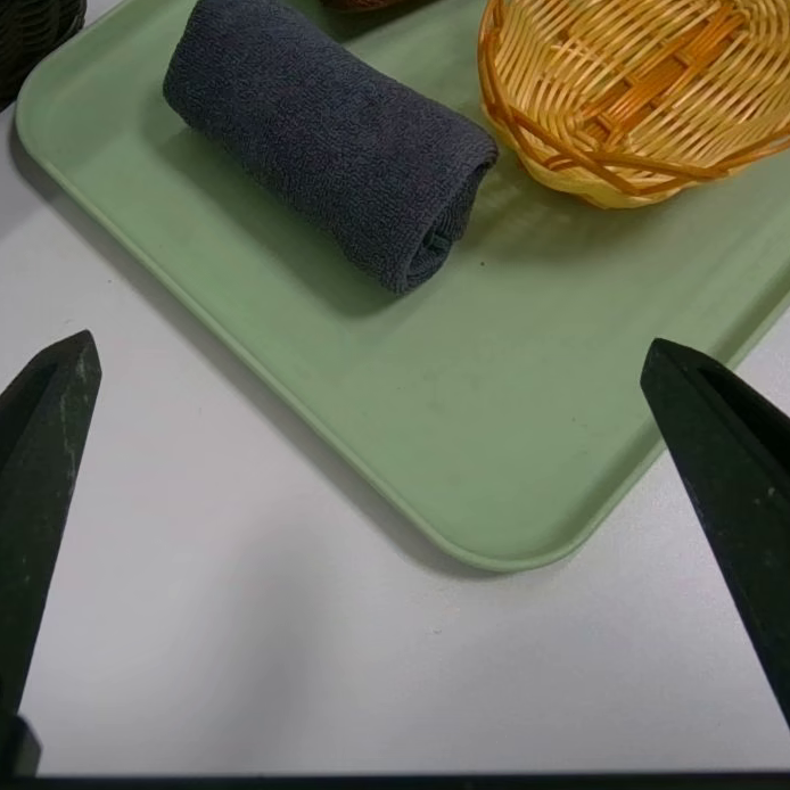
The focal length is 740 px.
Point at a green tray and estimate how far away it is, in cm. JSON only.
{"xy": [498, 426], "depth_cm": 24.5}
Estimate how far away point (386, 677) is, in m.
0.22
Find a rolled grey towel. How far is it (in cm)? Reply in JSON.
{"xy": [326, 130], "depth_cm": 23.2}
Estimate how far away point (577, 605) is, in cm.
22.6
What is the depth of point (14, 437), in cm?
9.4
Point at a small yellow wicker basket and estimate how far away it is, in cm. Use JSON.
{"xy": [679, 73], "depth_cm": 27.3}
